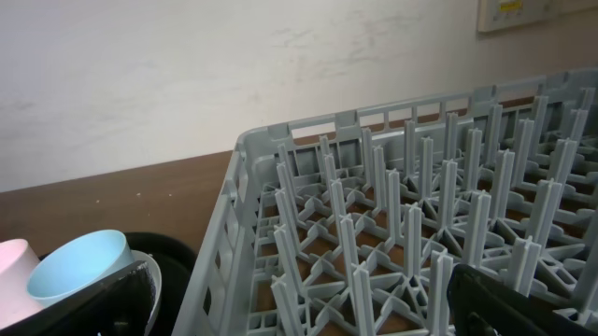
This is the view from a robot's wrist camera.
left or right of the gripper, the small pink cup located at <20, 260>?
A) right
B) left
B) left
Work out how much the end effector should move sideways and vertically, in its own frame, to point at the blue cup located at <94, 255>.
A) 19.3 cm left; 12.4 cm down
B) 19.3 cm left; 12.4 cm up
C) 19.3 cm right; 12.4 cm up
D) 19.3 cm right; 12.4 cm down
A) 19.3 cm left; 12.4 cm down
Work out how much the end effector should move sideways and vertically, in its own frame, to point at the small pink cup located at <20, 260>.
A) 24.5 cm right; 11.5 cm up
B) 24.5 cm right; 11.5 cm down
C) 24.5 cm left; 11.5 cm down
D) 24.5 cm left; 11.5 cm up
C) 24.5 cm left; 11.5 cm down
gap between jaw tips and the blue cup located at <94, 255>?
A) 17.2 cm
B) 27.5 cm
B) 27.5 cm
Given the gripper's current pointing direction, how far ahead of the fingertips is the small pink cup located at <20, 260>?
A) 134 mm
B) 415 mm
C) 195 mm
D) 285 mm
A) 134 mm
